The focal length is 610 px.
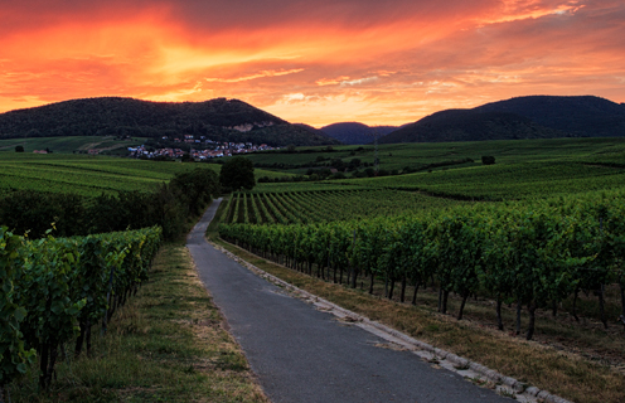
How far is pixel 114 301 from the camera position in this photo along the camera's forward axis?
21.8m

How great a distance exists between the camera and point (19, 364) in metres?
8.21

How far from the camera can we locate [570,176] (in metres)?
83.5

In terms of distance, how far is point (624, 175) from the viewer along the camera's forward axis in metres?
76.6

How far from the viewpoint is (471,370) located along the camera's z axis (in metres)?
13.6

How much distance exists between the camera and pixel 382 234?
101ft

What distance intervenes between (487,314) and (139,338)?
1433 cm

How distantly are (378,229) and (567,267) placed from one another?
582 inches

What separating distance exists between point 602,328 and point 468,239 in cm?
467

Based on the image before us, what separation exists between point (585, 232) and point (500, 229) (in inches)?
133

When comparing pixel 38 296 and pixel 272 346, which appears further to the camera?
pixel 272 346

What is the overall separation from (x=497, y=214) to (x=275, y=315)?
11.2m

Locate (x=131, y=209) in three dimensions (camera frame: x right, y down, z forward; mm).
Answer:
(-21988, 753, 71805)

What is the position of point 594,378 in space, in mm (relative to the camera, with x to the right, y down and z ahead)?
(4962, 3046, 12349)

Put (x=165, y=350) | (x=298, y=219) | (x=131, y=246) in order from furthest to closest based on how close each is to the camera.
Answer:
(x=298, y=219), (x=131, y=246), (x=165, y=350)

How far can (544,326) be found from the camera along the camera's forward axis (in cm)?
2119

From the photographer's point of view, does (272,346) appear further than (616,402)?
Yes

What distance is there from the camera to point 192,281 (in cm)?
3344

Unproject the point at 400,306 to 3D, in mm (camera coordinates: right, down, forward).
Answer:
(2890, 3508, 22880)

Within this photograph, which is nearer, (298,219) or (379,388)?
(379,388)

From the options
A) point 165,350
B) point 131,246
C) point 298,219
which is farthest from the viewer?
point 298,219

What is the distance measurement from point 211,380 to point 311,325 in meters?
7.38

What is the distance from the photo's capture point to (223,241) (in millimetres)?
77808
